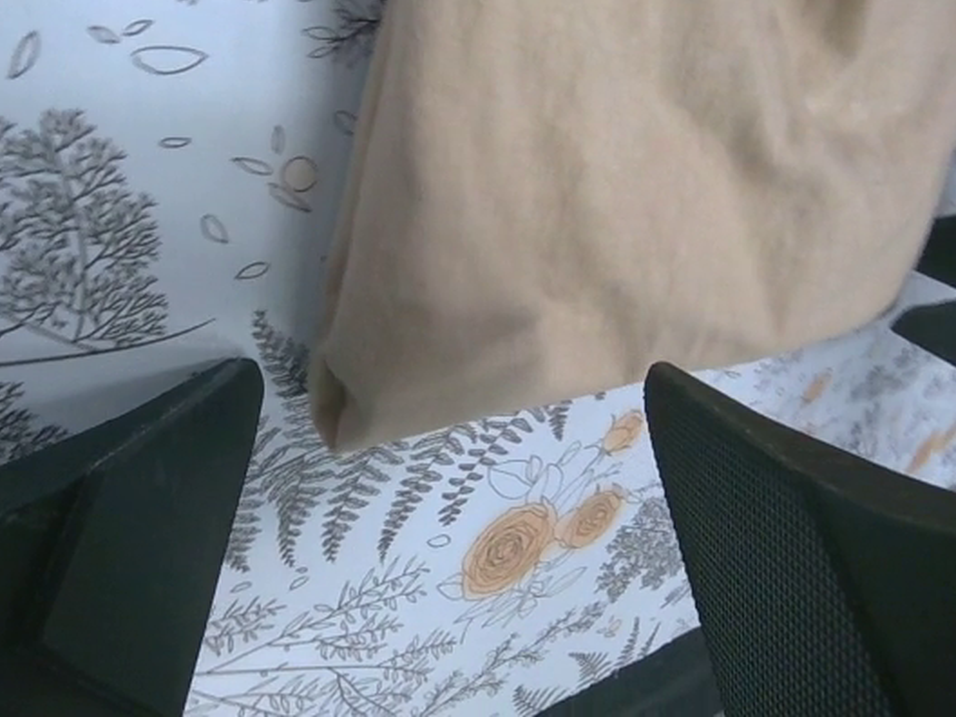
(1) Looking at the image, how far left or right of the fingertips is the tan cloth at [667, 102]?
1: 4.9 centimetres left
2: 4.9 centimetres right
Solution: 2
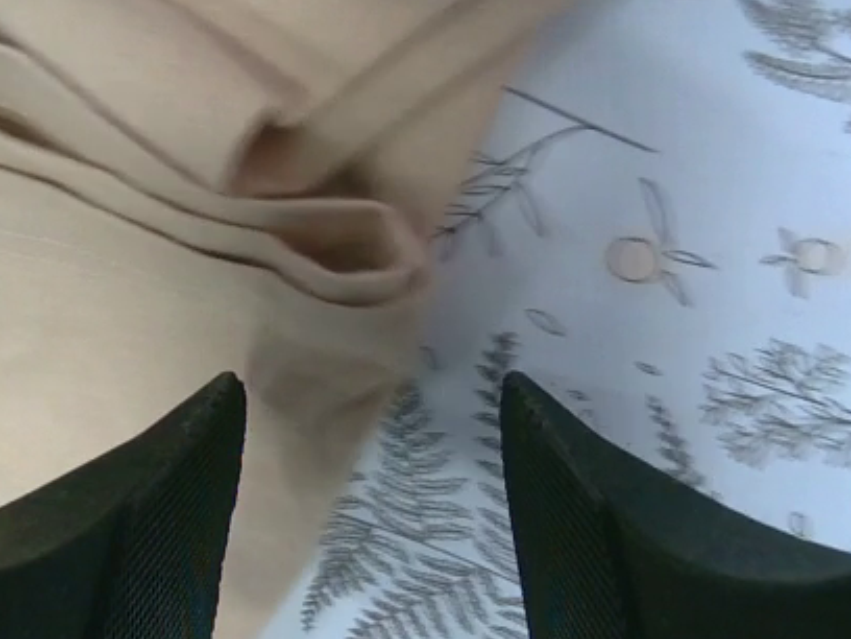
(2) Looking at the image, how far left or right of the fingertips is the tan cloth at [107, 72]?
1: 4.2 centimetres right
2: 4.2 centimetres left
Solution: 2
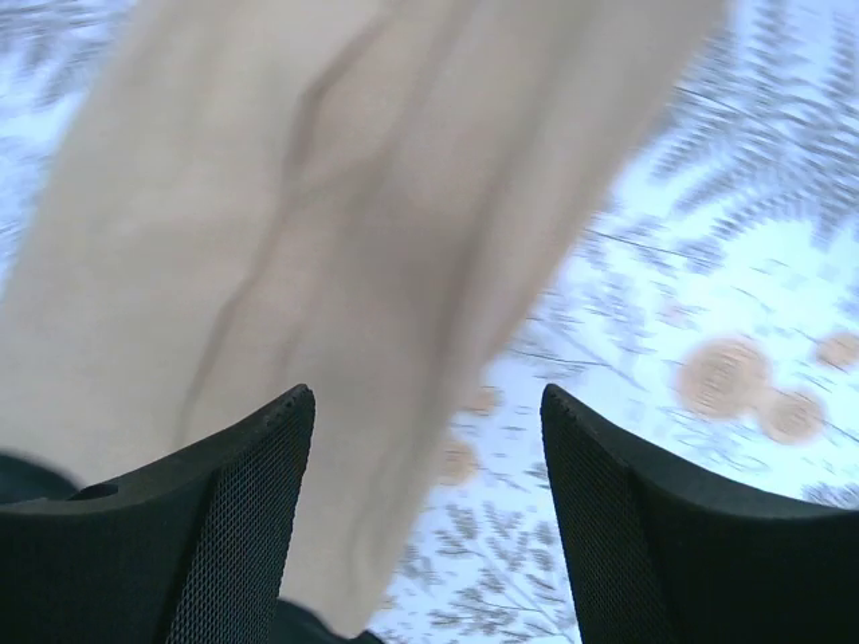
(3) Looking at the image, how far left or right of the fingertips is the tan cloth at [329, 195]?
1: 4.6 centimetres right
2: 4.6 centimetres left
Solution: 2
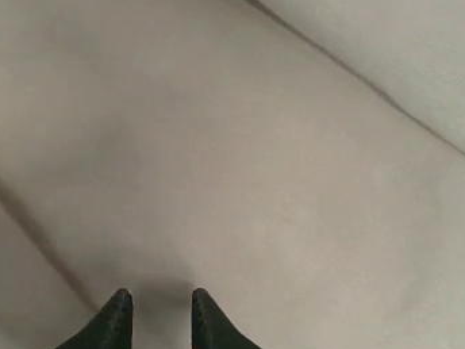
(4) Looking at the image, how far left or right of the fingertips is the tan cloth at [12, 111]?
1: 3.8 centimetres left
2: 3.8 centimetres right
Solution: 1
